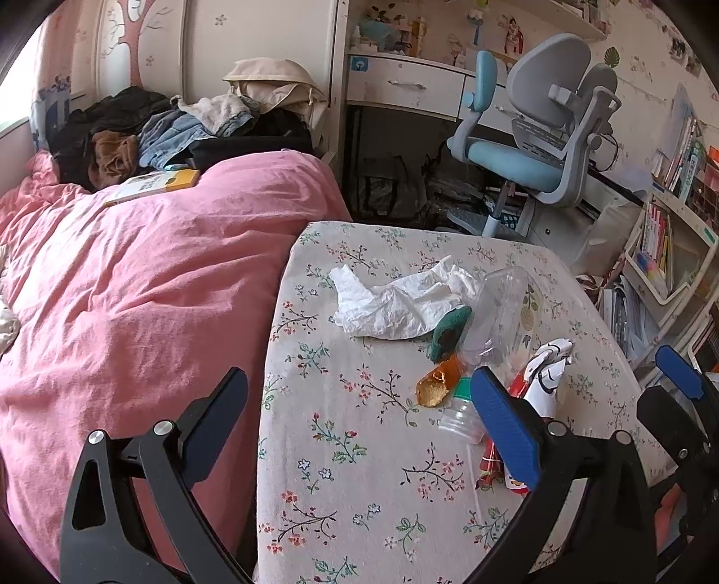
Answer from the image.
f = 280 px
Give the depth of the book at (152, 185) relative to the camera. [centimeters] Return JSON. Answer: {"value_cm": 46.5}
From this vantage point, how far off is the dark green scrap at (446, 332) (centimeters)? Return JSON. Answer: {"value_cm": 24.6}
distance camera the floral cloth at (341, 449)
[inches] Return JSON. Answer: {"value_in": 7.6}
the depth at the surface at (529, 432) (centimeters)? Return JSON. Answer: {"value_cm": 6.4}
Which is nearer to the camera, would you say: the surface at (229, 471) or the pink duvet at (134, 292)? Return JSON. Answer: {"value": "surface at (229, 471)"}
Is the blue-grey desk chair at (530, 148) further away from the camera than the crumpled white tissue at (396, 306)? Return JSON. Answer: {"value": true}
